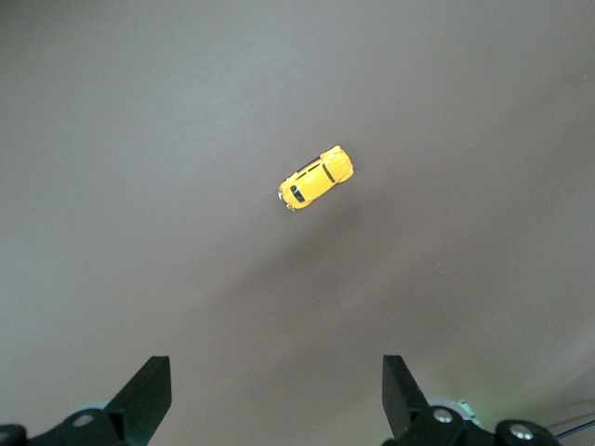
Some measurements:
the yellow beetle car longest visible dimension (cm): 10.9
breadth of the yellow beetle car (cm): 4.4
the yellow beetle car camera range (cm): 48.6
